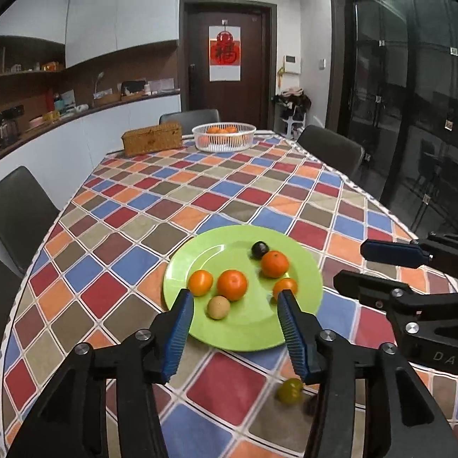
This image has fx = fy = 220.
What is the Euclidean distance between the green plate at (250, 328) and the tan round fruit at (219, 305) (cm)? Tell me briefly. Looks like 4.6 cm.
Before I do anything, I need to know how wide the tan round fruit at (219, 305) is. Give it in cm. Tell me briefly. Just about 2.7 cm.
